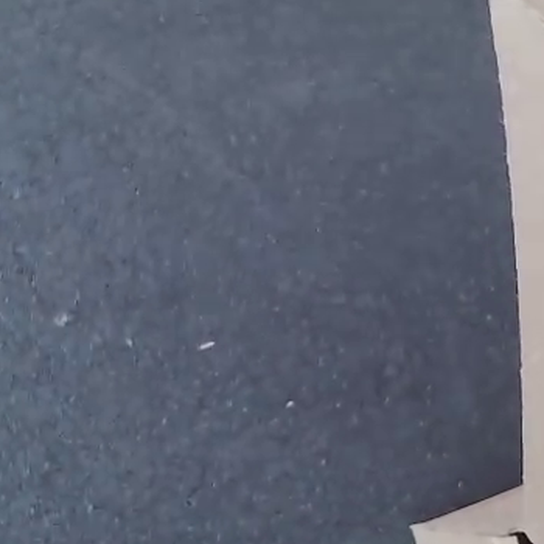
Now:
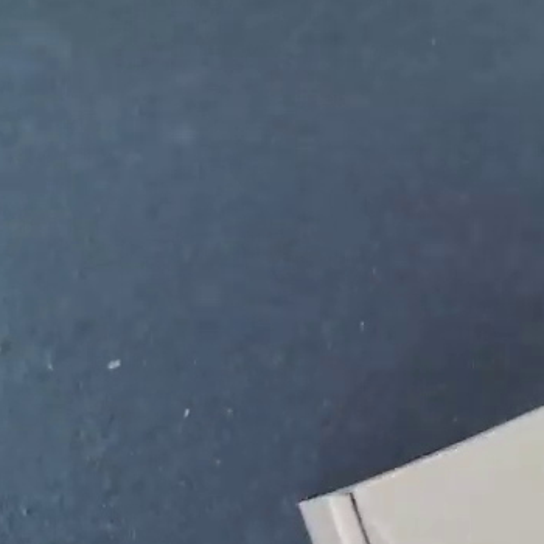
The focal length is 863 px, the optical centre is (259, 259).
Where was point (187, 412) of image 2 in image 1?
[290, 404]
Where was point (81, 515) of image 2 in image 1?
[158, 515]
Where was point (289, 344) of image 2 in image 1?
[406, 329]
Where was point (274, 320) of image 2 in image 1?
[389, 302]
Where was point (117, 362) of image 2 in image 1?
[210, 343]
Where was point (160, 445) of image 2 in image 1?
[256, 438]
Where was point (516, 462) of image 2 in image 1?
out of view
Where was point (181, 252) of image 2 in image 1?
[287, 217]
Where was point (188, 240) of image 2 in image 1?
[296, 204]
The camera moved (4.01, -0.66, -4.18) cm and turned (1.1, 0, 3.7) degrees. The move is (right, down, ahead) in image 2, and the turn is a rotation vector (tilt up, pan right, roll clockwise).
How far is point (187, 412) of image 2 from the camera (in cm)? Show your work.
Same point in image 1: (290, 404)
Lens distortion: small
Corrected for the turn = (290, 404) rotated by (-1.1, 0, -3.7) degrees = (300, 419)
Parallax in x = 300 − 187 = 113 px
Pixels from centre = 300 − 259 = 41 px
Depth = (focal length × move right − pixels from centre × move ahead) / parallax = (863 × 4.01 − 41 × (-4.18)) / 113 = (3460.63 − (-171.38)) / 113 = 3632.01 / 113 = 32.1 cm
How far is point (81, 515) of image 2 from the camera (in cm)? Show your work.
Same point in image 1: (158, 515)
Lens distortion: too large to triangulate
Estimated depth ≈ 30.8 cm
